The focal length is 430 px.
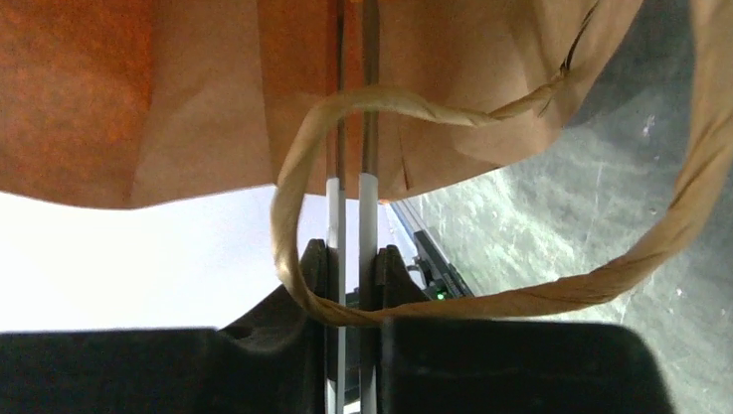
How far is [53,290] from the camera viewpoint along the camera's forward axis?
59.2 cm

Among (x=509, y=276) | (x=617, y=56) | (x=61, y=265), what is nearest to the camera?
(x=617, y=56)

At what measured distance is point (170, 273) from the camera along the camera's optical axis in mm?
630

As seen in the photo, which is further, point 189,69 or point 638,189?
point 189,69

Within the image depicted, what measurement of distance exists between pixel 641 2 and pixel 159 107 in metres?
0.16

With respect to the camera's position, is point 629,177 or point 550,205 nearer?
point 629,177

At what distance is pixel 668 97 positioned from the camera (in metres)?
0.10

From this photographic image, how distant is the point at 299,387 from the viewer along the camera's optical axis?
7.1cm

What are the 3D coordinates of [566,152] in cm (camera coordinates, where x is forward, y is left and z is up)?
(15.4, -7.3, 2.0)

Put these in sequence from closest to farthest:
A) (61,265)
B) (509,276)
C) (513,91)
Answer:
(513,91)
(509,276)
(61,265)

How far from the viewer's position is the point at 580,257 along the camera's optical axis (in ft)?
0.55

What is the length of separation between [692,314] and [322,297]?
105mm

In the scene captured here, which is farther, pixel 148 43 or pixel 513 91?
pixel 148 43

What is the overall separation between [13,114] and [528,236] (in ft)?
0.69

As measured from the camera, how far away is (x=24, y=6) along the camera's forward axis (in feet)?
0.44

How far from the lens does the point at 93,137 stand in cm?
15.8

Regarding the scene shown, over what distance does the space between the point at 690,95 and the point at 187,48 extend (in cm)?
16.1

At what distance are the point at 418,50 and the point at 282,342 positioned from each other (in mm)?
126

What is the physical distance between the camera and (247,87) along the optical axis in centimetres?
16.1

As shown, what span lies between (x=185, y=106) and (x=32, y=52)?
0.156 ft

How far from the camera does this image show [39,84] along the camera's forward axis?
14.3 cm

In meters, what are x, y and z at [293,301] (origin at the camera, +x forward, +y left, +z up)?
(0.094, 0.016, -0.020)

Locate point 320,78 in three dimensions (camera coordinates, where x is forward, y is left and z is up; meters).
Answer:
(0.159, 0.017, 0.047)
